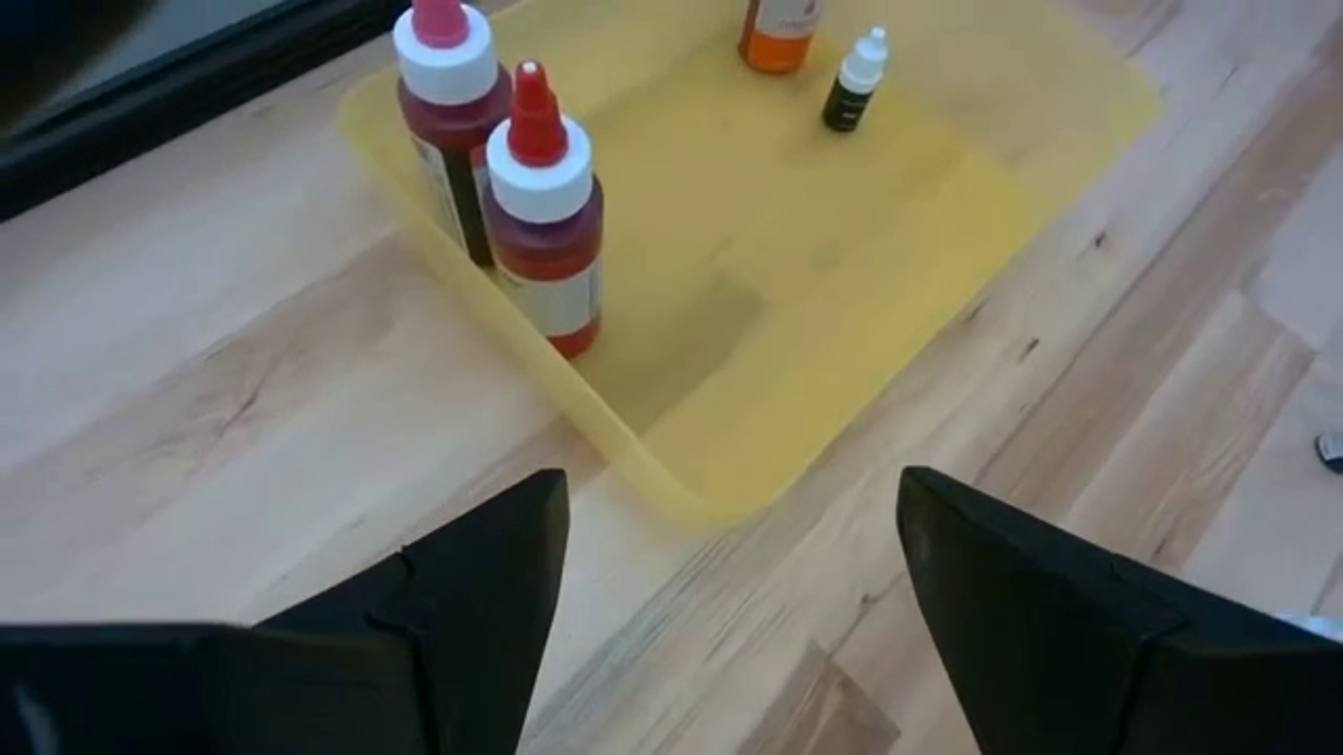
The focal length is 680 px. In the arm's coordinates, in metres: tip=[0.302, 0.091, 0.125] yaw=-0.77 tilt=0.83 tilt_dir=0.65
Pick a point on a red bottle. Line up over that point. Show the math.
Red bottle: at (542, 196)
Spot straight below the gripper: (646, 620)
Offset right in the picture ≈ -0.039 m
Offset up in the picture ≈ 0.086 m
Picture right, in the arm's axes = (cos(yaw), sin(yaw)) = (cos(-0.77), sin(-0.77)) = (0.718, -0.696)
Picture up, in the arm's axes = (-sin(yaw), cos(yaw)) = (0.696, 0.718)
Move = offset right * picture right + offset up * picture up = -0.039 * (0.718, -0.696) + 0.086 * (0.696, 0.718) = (0.032, 0.089) m
Target = tip + move = (0.302, 0.091) + (0.032, 0.089) = (0.334, 0.180) m
Length of the move = sqrt(0.032^2 + 0.089^2) = 0.095 m
Lined up before moving (within 0.02 m)? 0.095 >= 0.02, so no
